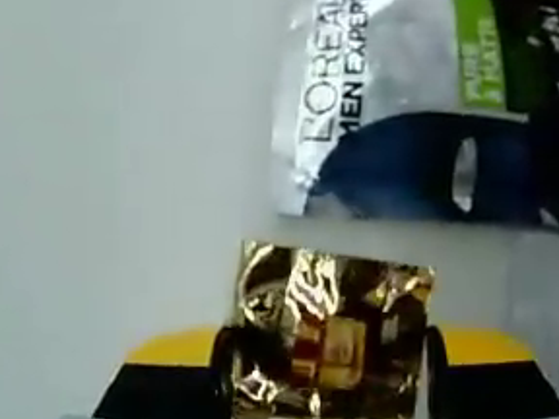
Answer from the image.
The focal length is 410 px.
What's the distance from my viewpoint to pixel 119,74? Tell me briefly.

The camera sees pixel 119,74 at a depth of 15.0 cm.

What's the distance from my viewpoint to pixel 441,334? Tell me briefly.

The camera sees pixel 441,334 at a depth of 9.6 cm.

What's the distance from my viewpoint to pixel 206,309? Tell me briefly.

The camera sees pixel 206,309 at a depth of 13.4 cm.

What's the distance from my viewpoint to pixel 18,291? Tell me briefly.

The camera sees pixel 18,291 at a depth of 14.2 cm.

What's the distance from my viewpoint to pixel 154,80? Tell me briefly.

The camera sees pixel 154,80 at a depth of 14.8 cm.

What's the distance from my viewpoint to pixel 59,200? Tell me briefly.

The camera sees pixel 59,200 at a depth of 14.5 cm.

